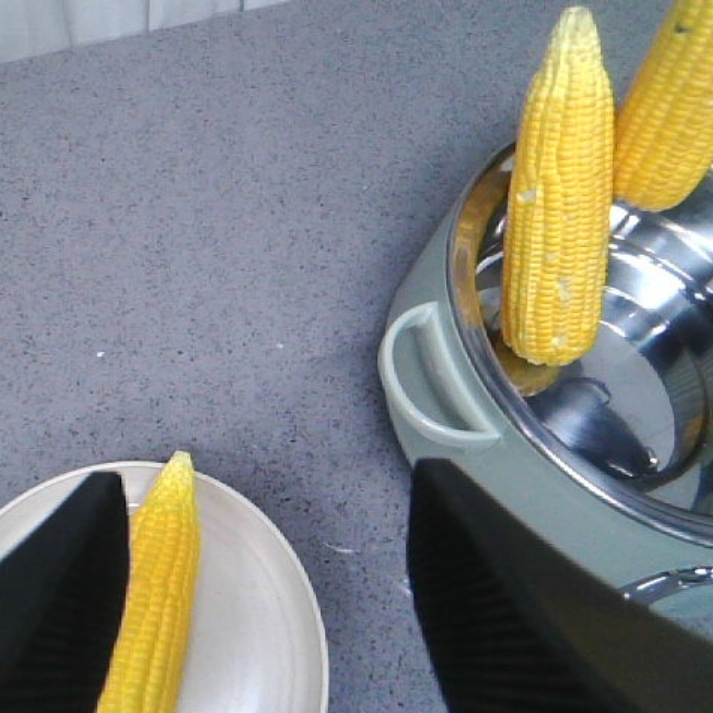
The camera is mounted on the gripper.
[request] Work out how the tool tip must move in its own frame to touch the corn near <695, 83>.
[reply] right 7.7 inches, up 2.0 inches, forward 9.7 inches
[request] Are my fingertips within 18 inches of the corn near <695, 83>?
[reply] yes
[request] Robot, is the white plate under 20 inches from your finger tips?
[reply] yes
